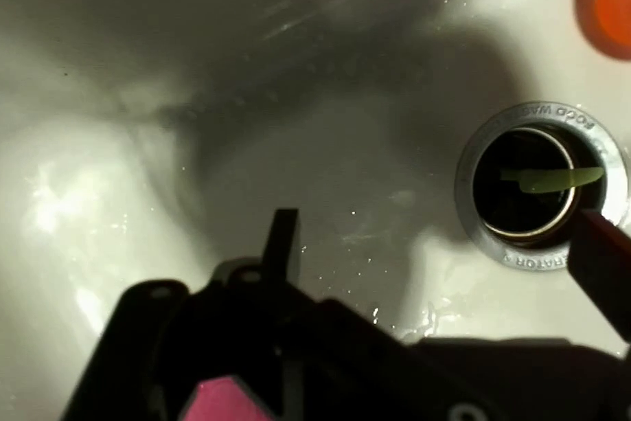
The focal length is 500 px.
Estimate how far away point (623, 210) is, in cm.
33.4
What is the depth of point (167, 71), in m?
0.327
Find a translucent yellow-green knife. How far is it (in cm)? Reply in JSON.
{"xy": [553, 180], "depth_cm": 33.7}
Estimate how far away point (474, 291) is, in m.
0.339
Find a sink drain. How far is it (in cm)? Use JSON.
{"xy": [469, 191], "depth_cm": 33.7}
